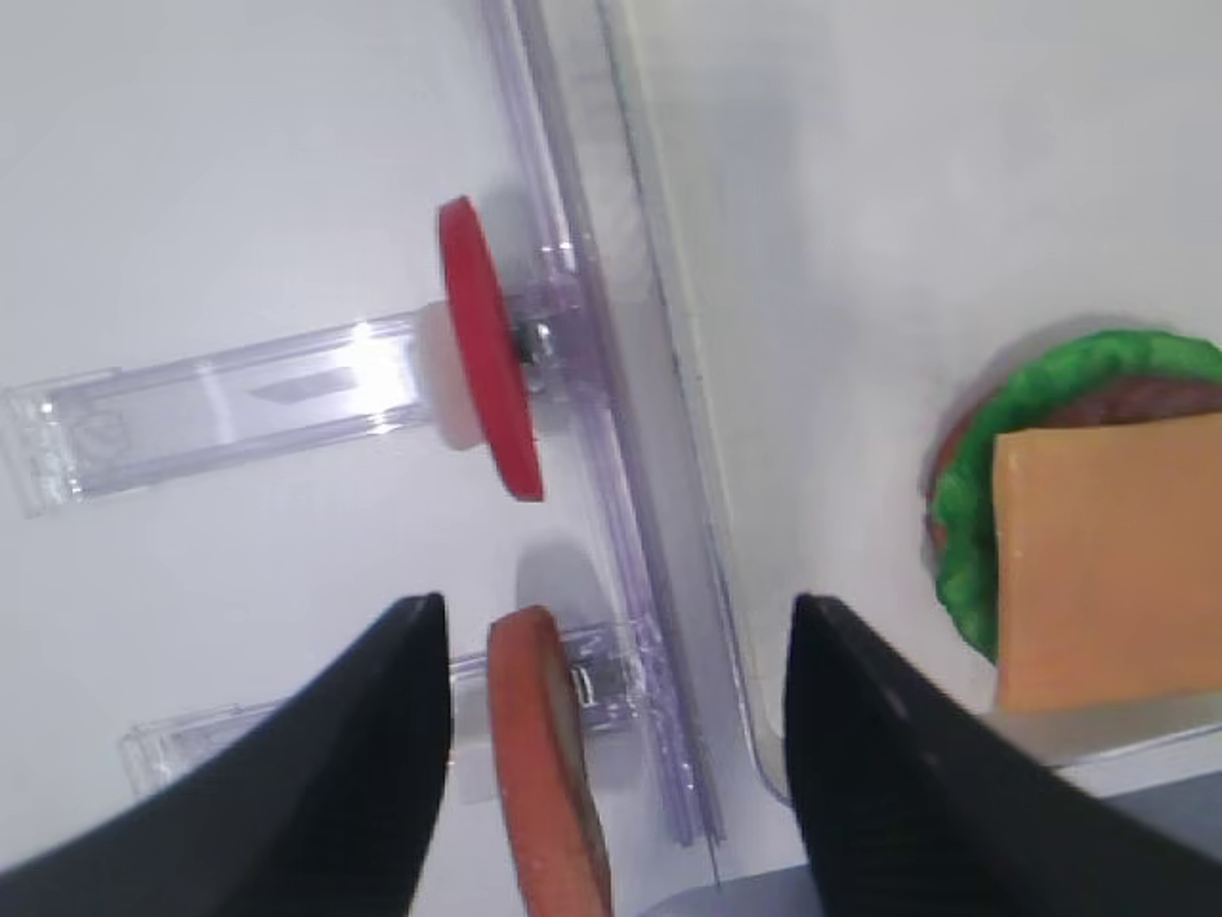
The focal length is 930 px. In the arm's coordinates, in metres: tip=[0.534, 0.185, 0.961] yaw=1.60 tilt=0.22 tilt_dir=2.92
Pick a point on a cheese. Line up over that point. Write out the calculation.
Cheese: at (1110, 511)
Spot straight below the gripper: (580, 414)
Offset right in the image ≈ 0.144 m
Offset up in the image ≈ -0.021 m
Image right, in the arm's axes = (cos(yaw), sin(yaw)) = (cos(1.60), sin(1.60)) = (-0.029, 1.000)
Image up, in the arm's axes = (-sin(yaw), cos(yaw)) = (-1.000, -0.029)
Move = offset right × image right + offset up × image up = 0.144 × (-0.029, 1.000) + (-0.021) × (-1.000, -0.029) = (0.017, 0.145) m
New position = tip + move = (0.534, 0.185) + (0.017, 0.145) = (0.551, 0.330) m
Length of the move = √(0.017² + 0.145²) = 0.146 m
Lined up already (within 0.02 m)? 0.146 ≥ 0.02, so no
